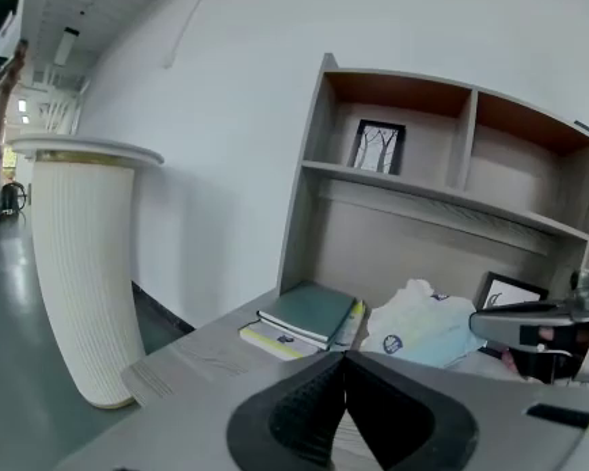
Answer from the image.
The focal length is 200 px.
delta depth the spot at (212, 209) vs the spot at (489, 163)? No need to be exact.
It's 40 centimeters farther away.

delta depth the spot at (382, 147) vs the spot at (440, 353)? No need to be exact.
It's 27 centimeters farther away.

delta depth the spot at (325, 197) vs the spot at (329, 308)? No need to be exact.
It's 9 centimeters farther away.

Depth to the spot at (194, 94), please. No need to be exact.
About 76 centimeters from the camera.

